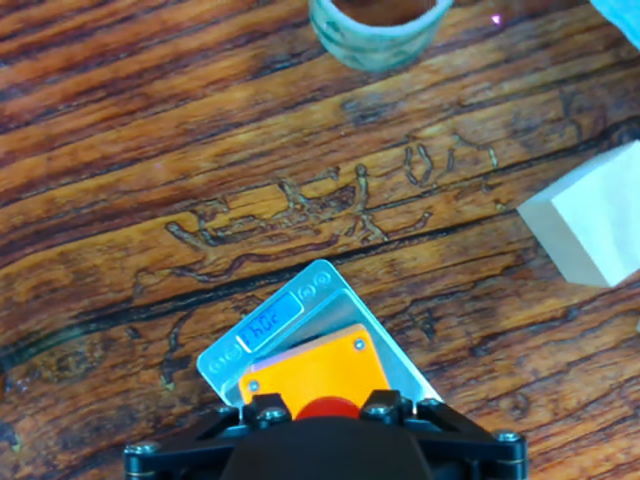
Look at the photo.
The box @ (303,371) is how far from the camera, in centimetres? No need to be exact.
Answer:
approximately 31 cm
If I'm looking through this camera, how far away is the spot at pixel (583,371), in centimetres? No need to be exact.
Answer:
approximately 39 cm
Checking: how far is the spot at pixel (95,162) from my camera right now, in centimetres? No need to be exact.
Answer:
approximately 39 cm
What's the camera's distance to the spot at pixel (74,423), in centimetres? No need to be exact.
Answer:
approximately 39 cm
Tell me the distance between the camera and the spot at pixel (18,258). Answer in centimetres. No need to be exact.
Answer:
approximately 39 cm
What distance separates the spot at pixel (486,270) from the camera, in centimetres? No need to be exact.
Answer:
approximately 39 cm
